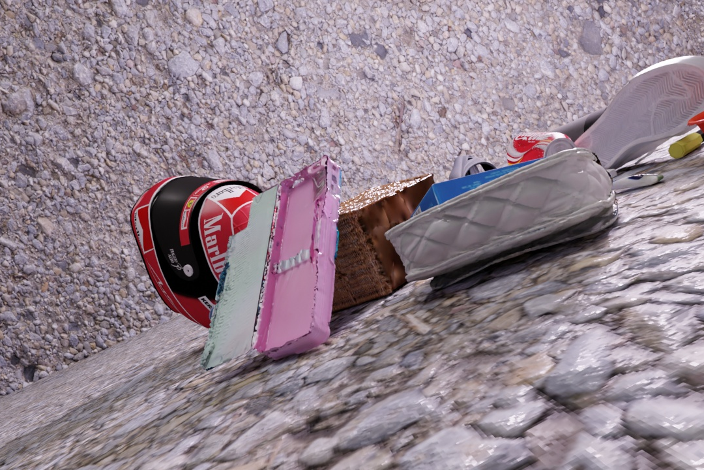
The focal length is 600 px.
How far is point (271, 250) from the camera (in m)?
0.635
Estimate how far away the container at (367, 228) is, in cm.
75.4
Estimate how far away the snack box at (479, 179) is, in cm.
66.8
